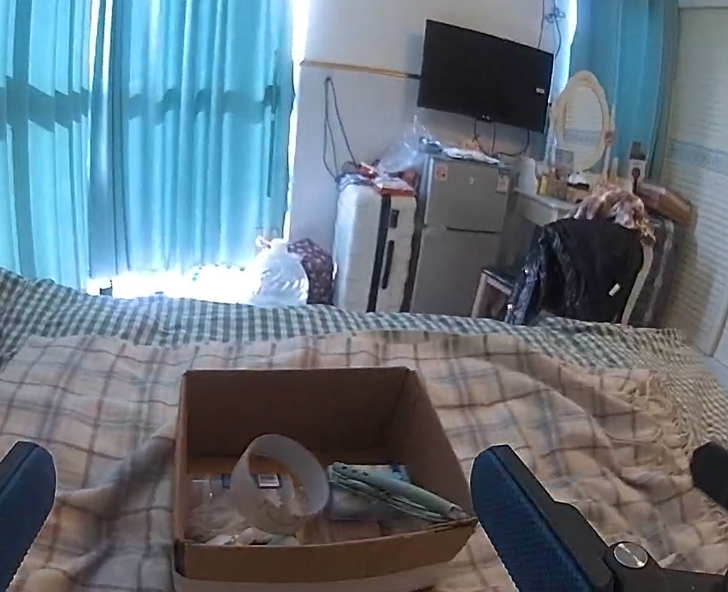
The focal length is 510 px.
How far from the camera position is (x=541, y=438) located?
57.0 centimetres

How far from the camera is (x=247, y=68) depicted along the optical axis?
7.253ft

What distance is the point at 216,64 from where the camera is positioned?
84.60 inches

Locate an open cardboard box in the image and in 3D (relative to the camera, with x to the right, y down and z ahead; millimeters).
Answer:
[323, 562], at (-21, 178, 305)

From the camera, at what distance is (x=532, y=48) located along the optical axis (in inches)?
90.04

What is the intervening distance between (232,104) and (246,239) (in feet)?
2.27

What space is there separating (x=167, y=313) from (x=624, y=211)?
1505mm

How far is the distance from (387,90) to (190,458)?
7.141ft

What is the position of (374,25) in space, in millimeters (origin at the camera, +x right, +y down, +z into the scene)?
(99, -1271, 2155)

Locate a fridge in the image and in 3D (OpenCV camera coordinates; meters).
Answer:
(461, 242), at (0.440, -0.237, 2.233)

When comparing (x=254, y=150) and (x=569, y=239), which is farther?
(x=254, y=150)

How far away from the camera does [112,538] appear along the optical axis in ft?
1.20

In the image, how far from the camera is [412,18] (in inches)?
85.40

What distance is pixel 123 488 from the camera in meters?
0.40

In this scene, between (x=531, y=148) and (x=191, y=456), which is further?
(x=531, y=148)

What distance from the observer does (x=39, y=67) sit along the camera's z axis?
1.28 meters

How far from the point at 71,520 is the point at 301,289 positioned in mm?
1571

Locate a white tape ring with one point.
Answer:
(283,474)

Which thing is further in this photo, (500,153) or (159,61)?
(500,153)

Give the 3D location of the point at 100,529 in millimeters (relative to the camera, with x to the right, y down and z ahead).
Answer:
(-222, 208, 366)
